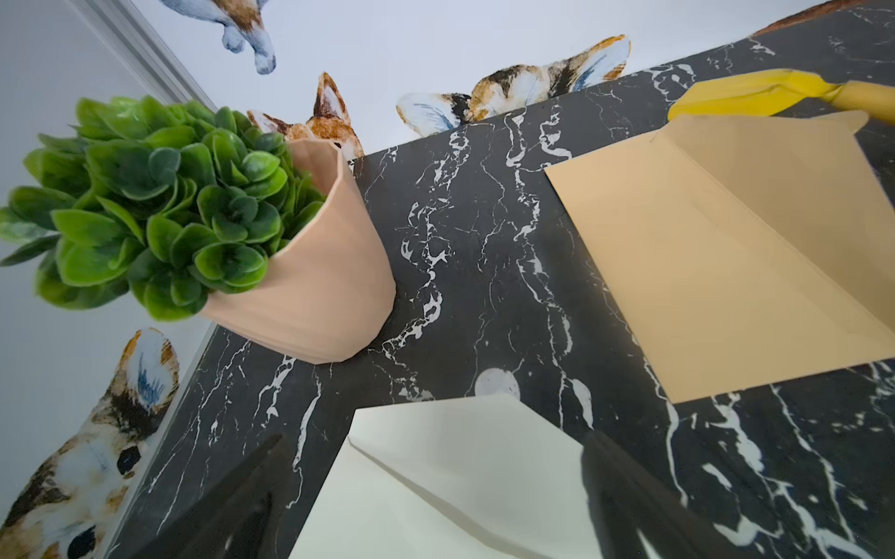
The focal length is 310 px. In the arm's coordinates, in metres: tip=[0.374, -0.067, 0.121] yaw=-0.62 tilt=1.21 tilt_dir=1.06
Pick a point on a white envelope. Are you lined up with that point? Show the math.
White envelope: pixel (459, 489)
Spot straight below the gripper: (491, 500)
Error right in the image: about -0.017 m
Error up in the image: about 0.005 m
Image right, in the arm's axes = (cos(yaw), sin(yaw)) = (cos(-0.62), sin(-0.62)) = (0.814, -0.581)
Image up, in the arm's axes = (-sin(yaw), cos(yaw)) = (0.581, 0.814)
Move = error right * image right + error up * image up = -0.017 * (0.814, -0.581) + 0.005 * (0.581, 0.814) = (-0.011, 0.014) m
Target = tip + move = (0.374, -0.067) + (-0.011, 0.014) = (0.363, -0.053) m
Length of the move = sqrt((-0.011)^2 + 0.014^2) = 0.018 m
Lined up (within 0.02 m)? 0.018 < 0.02, so yes
